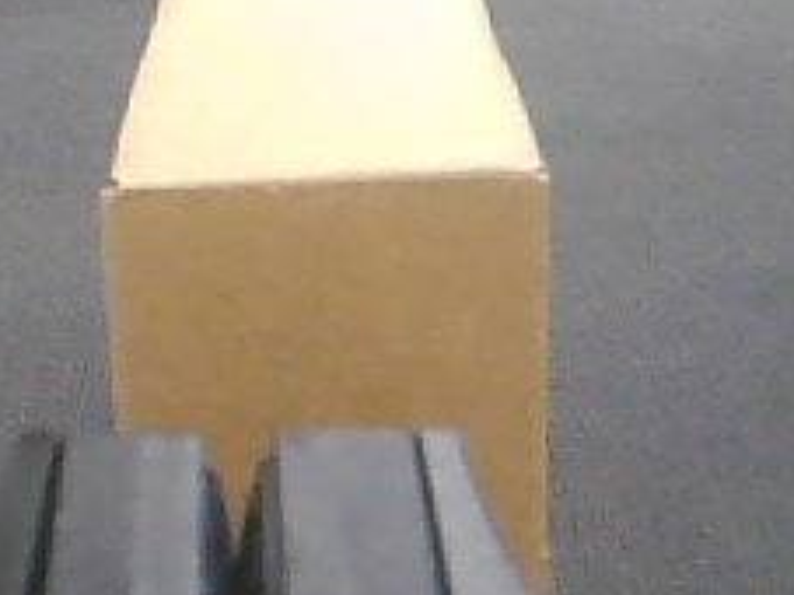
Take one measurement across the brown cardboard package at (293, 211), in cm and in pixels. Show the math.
Actual span ≈ 5.1 cm
Edges: (106, 213), (546, 209)
Span in the image = √((546 − 106)² + (213 − 209)²) = 440 px
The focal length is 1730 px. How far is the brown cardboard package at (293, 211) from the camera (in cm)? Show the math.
Depth = focal length × actual span ÷ span in the image = 1730 × 5.1 ÷ 440 = 20.1 cm
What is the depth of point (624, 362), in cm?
48.5
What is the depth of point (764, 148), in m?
0.637
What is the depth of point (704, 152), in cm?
63.4
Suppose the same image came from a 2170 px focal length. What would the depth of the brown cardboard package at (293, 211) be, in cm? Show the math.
Depth = focal length × actual span ÷ span in the image = 2170 × 5.1 ÷ 440 = 25.2 cm
